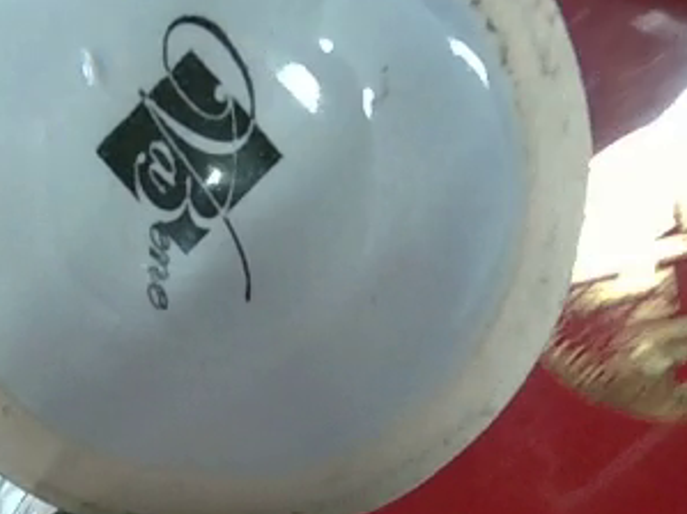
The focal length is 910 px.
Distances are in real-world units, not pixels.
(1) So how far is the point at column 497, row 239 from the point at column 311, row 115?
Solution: 20mm
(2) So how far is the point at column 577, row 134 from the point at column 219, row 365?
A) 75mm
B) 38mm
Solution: B
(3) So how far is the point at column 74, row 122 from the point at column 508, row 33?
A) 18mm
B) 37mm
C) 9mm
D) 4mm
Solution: B
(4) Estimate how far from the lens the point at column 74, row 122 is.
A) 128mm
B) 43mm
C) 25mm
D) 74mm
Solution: D
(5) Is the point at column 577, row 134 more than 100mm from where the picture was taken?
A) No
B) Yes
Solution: A
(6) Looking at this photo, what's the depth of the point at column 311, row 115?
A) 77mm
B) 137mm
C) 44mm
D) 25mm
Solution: A
